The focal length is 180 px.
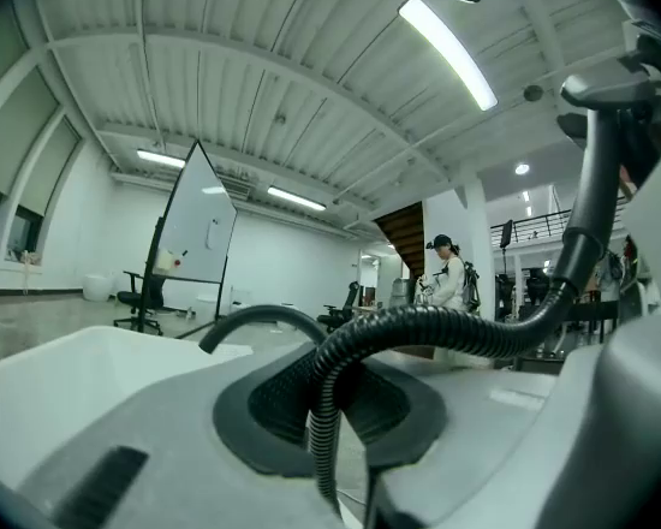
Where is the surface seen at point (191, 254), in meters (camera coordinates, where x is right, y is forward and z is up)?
(-0.998, 1.103, 0.065)

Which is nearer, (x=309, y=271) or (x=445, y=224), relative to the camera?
(x=445, y=224)

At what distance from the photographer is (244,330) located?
3.026 metres

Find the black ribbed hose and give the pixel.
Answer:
[434, 331]

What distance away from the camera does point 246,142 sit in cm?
223.3

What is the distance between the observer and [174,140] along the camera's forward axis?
6.083 ft

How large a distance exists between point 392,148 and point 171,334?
3.962m

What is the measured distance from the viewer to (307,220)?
431.3 centimetres

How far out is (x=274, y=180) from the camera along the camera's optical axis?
126.61 inches

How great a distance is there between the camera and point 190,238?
1047 millimetres

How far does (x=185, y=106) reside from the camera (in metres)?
1.440

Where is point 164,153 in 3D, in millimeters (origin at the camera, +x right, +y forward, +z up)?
(-2736, 2004, 1829)

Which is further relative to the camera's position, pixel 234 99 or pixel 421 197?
pixel 421 197

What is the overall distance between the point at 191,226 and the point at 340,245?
14.094ft

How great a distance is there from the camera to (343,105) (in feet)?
4.840

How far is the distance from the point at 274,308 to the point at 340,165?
9.889 ft

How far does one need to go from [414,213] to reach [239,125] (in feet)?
11.702
